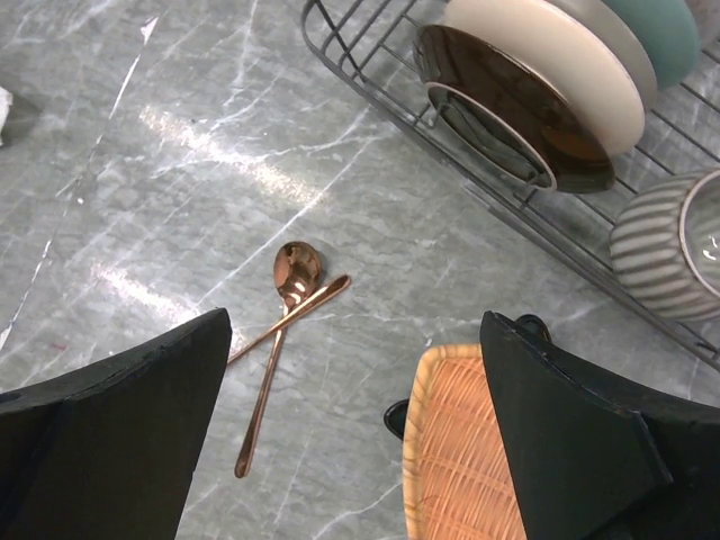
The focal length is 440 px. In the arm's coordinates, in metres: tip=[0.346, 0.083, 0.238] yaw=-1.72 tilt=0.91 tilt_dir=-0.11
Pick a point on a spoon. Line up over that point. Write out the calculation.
Spoon: pixel (298, 264)
Going straight down, the gripper lands at: (378, 298)
Offset right in the picture: about -0.062 m
Offset up in the picture: about 0.027 m
Picture right, in the arm's axes = (cos(yaw), sin(yaw)) = (cos(-1.72), sin(-1.72)) = (-0.149, -0.989)
Picture up, in the arm's axes = (-sin(yaw), cos(yaw)) = (0.989, -0.149)
Move = offset right * picture right + offset up * picture up = -0.062 * (-0.149, -0.989) + 0.027 * (0.989, -0.149) = (0.036, 0.057) m
Goal = tip + move = (0.346, 0.083) + (0.036, 0.057) = (0.382, 0.140) m
Distance to move = sqrt(0.036^2 + 0.057^2) = 0.067 m
Lined up already (within 0.02 m)? 0.067 >= 0.02, so no
